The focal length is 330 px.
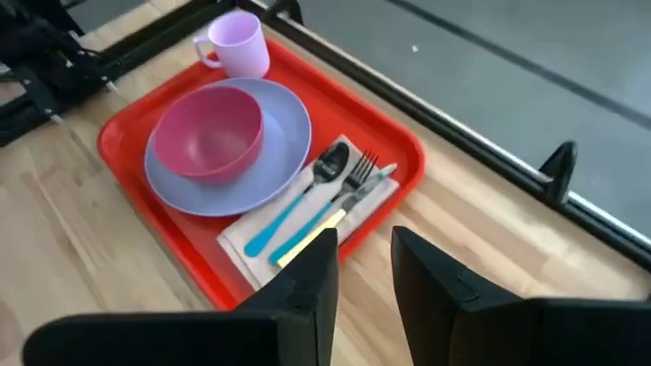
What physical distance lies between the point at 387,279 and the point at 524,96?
71.46 inches

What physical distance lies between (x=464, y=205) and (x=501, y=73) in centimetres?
177.9

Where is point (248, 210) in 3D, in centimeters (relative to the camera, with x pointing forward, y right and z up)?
(46.1, -11.4, -3.8)

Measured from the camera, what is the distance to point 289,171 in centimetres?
49.1

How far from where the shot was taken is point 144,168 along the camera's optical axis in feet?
1.72

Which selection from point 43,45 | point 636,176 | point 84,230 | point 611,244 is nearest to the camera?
point 611,244

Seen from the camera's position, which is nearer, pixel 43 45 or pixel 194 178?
pixel 194 178

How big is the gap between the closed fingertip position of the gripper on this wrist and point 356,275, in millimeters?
323

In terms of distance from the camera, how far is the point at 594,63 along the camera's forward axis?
74.66 inches

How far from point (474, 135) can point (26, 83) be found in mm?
759

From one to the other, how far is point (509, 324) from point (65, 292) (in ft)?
1.86

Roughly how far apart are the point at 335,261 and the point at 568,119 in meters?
2.08

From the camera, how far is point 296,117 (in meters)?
0.52

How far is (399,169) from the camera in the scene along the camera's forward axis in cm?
48.6

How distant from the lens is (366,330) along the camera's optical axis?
0.38m

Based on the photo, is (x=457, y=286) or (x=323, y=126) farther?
(x=323, y=126)

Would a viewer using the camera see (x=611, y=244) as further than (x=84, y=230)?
No

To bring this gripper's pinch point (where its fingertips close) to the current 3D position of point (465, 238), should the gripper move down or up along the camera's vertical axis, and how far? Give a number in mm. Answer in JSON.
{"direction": "down", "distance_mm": 53}

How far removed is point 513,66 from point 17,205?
221.7cm

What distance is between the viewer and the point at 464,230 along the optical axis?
0.43 m

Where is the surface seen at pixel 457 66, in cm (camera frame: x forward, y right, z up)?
(194.5, 74.5, 69.0)

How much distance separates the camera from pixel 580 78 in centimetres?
184.5

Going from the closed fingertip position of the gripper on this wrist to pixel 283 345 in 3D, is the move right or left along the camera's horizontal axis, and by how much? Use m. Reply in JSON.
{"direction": "left", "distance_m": 0.017}

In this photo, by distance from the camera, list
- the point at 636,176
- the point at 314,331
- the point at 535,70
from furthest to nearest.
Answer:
the point at 535,70 > the point at 636,176 > the point at 314,331

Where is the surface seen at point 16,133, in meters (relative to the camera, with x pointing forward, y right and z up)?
(0.596, -0.572, 0.091)

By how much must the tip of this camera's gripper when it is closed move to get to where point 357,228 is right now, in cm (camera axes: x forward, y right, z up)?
(32.7, 2.4, -4.0)

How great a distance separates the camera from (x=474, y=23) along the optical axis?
2118 millimetres
